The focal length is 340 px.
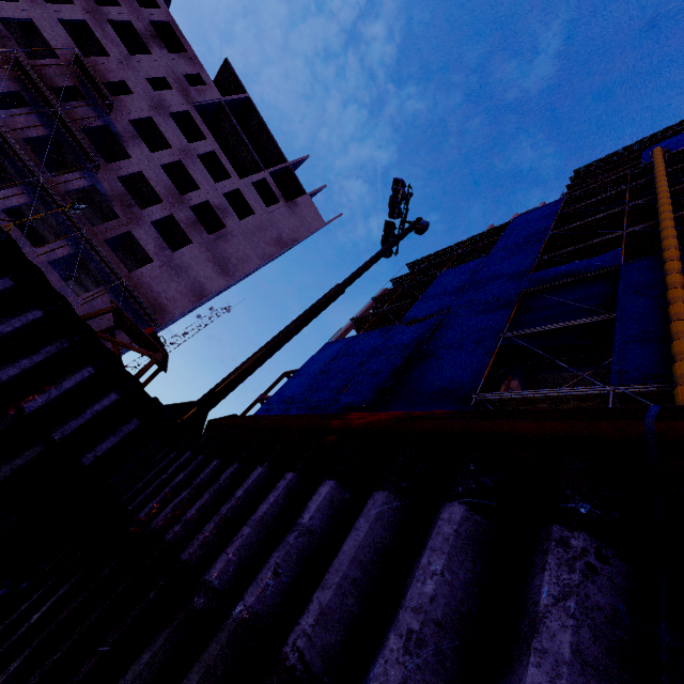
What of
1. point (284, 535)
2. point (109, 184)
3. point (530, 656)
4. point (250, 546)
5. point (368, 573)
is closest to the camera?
point (530, 656)

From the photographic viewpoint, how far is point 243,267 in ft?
111

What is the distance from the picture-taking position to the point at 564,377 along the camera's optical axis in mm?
13953

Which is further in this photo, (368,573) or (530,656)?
(368,573)

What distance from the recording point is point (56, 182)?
24891mm

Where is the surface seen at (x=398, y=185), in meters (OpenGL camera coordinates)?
(2.12, 5.92, -12.94)

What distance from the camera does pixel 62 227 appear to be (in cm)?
2469

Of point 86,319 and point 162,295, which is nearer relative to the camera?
point 86,319

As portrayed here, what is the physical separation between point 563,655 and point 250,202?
1550 inches

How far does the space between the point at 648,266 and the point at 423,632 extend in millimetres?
17117

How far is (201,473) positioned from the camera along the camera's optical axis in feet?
12.5

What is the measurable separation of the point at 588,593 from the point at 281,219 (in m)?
40.4

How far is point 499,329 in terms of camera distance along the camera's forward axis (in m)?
15.3

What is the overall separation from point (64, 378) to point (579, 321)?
49.8ft

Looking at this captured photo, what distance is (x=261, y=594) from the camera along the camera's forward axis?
6.35 feet

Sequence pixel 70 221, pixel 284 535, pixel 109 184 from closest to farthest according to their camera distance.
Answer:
pixel 284 535 → pixel 70 221 → pixel 109 184

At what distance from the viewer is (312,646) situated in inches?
60.7

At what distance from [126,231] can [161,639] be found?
31998mm

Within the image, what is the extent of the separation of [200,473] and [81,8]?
139 ft

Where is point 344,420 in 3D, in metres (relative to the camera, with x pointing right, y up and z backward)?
(0.03, -0.77, -3.34)

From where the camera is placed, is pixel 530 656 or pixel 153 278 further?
pixel 153 278

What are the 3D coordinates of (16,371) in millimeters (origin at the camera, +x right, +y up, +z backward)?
(-4249, -384, -4465)

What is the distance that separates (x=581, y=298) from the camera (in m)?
14.7
